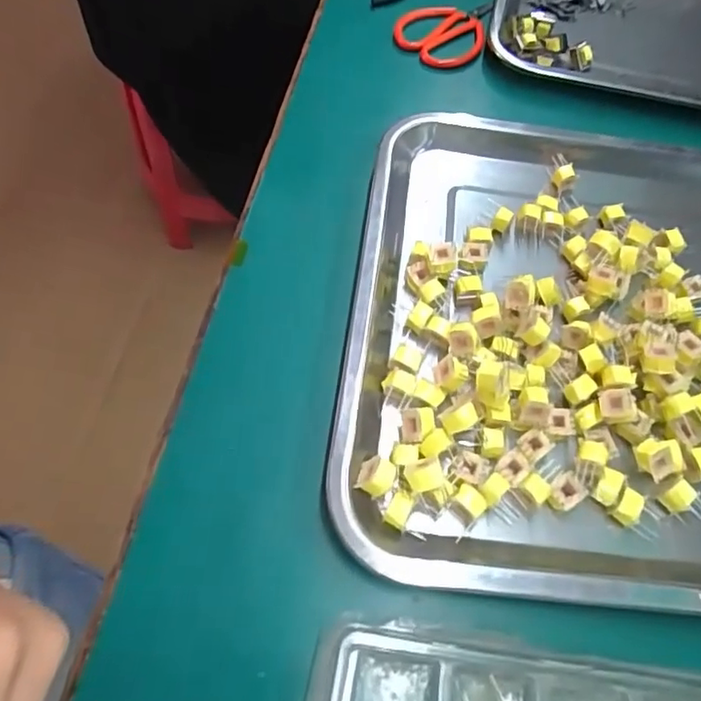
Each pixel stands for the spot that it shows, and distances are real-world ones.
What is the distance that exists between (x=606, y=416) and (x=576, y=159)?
0.191 meters

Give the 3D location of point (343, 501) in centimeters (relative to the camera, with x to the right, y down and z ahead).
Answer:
(0.0, 6.5, 27.4)

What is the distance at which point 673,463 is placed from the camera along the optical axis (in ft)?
0.918

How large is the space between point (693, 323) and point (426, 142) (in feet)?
0.672

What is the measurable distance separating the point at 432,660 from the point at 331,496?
7.5 cm

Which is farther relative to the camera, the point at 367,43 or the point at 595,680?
the point at 367,43

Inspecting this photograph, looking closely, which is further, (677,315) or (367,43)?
(367,43)

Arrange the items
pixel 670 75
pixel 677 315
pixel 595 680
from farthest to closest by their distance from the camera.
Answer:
1. pixel 670 75
2. pixel 677 315
3. pixel 595 680

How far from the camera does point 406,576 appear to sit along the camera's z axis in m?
0.261

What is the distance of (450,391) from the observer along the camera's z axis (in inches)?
11.72

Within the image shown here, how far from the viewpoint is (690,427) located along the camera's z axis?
29.4 centimetres

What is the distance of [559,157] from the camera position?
368 millimetres

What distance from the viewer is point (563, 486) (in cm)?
28.4

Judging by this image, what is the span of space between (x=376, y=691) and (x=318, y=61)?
0.412 metres

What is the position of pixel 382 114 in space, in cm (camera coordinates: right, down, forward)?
(2.8, -19.0, 43.1)

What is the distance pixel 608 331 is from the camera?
294 mm

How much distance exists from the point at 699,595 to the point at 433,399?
5.60 inches

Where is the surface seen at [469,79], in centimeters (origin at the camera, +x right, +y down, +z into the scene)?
(9.9, -22.1, 42.7)

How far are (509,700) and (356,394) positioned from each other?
140 millimetres

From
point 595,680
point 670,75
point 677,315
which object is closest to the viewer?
point 595,680

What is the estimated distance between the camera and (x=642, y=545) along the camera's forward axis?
278 millimetres

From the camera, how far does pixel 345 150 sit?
16.43 inches
